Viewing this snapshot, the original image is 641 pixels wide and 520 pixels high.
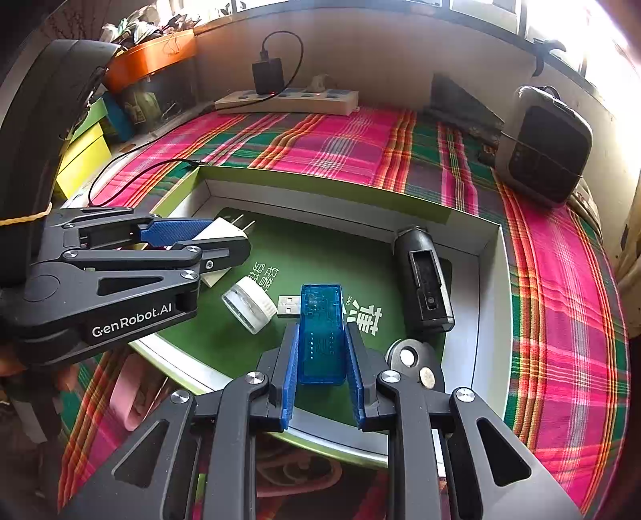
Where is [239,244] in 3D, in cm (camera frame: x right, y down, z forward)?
(-4.8, -1.4, 14.2)

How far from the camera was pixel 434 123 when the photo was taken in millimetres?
316

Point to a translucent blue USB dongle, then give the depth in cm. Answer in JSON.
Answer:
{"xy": [323, 332], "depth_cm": 11.6}

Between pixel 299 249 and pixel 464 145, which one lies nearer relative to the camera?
pixel 299 249

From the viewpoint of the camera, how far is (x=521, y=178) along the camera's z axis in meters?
0.20

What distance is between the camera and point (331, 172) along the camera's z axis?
0.734ft

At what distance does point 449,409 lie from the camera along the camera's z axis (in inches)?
2.44

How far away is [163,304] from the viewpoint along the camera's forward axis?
72 mm

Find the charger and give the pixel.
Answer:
(224, 232)

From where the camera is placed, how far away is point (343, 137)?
0.874 ft

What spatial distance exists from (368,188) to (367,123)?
21.8 centimetres

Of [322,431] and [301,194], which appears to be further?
[301,194]

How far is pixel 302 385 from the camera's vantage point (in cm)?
11.6

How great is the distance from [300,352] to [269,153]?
222 mm

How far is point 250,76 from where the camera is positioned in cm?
39.4

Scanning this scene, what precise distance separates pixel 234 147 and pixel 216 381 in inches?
10.34

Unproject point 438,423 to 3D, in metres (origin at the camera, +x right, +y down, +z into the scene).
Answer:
(0.038, 0.050, 0.061)

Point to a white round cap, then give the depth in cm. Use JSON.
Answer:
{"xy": [250, 304], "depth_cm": 11.8}

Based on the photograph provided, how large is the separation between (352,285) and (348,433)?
0.09 m

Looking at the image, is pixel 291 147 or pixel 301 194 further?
pixel 291 147
